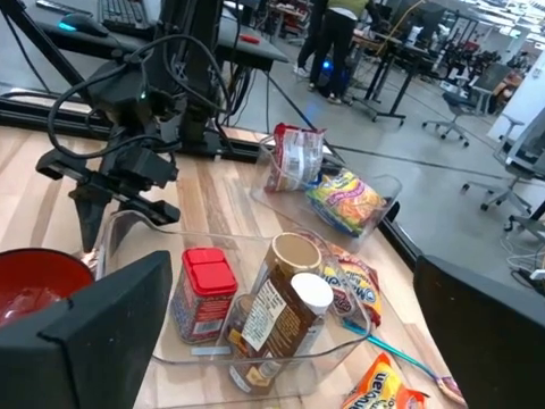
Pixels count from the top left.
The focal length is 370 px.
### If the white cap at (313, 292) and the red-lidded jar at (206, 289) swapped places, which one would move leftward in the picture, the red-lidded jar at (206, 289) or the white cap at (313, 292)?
the white cap

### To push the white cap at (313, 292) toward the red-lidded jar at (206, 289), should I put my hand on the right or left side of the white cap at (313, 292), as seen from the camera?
right

